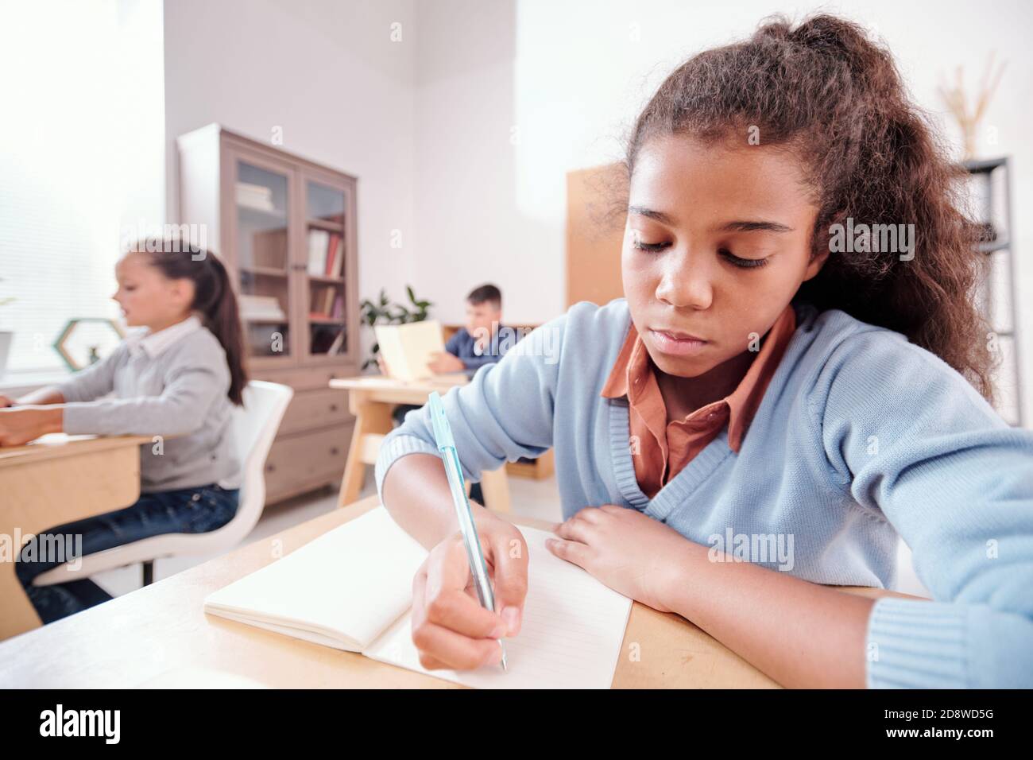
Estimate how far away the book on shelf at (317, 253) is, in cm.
316.2
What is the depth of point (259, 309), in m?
2.85
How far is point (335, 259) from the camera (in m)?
3.27
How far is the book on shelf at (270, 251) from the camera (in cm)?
289.1
